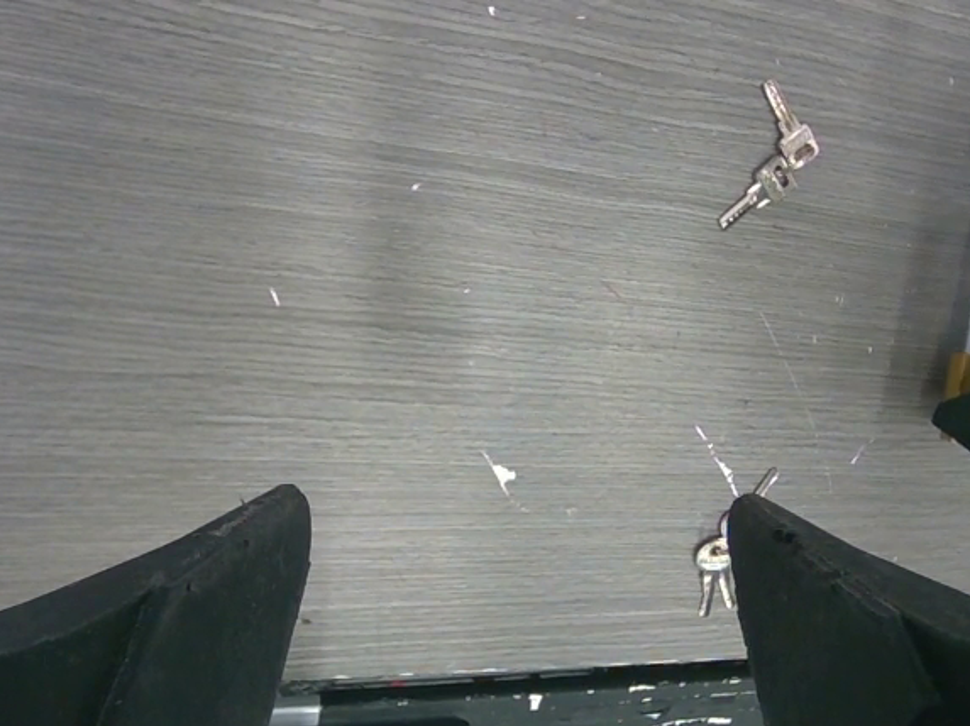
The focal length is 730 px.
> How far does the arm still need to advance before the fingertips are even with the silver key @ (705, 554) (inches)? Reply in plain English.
The along-axis distance from the fingertips to the silver key @ (705, 554) works out to 3.9 in.
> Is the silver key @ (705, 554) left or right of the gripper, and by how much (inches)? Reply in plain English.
The lateral move that lines the hand up with the silver key @ (705, 554) is 3.6 in right.
